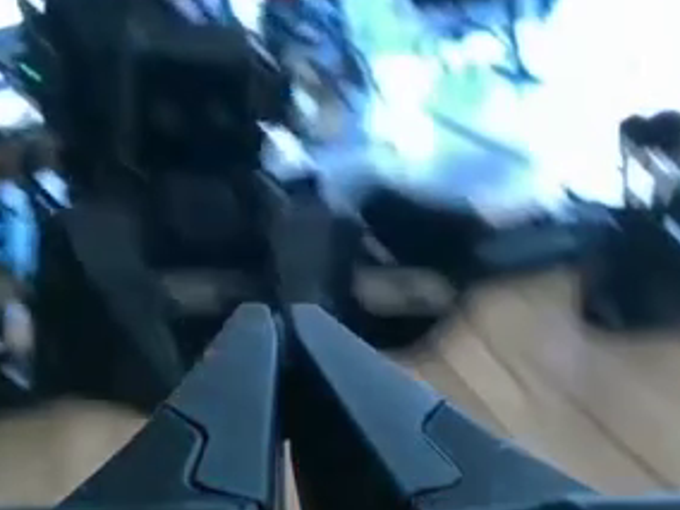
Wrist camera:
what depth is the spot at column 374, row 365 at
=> 8.7cm
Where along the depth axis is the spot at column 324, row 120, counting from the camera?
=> 377.6cm
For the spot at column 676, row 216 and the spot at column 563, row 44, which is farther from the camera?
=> the spot at column 563, row 44
